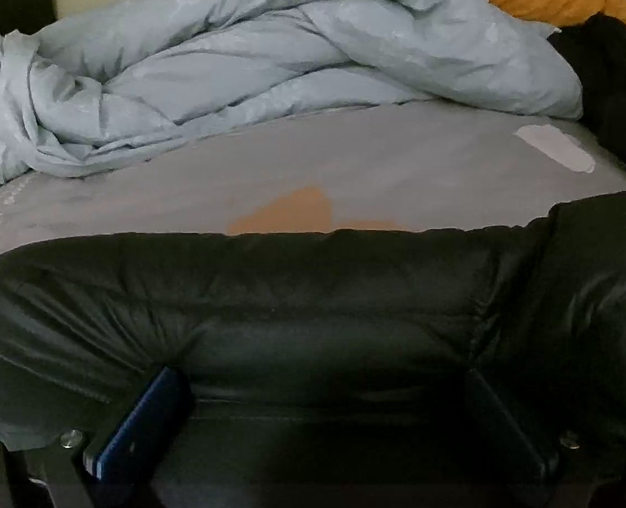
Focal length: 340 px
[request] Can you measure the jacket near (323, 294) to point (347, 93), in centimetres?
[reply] 37.7
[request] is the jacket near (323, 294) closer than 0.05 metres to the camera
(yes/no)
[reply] No.
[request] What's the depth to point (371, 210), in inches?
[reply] 9.3
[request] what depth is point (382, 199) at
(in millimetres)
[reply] 245
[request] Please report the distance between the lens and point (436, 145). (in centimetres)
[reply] 31.4
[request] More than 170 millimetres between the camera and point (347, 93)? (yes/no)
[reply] Yes.
